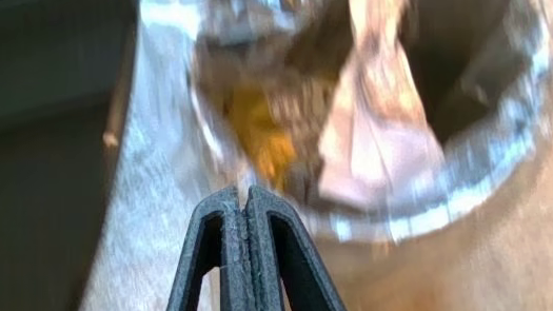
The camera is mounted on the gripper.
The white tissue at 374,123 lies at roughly 50 cm from the camera.
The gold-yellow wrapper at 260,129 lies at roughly 56 cm from the camera.
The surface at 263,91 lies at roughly 56 cm from the camera.
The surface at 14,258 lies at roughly 25 cm from the camera.
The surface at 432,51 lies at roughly 48 cm from the camera.
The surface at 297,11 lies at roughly 41 cm from the camera.
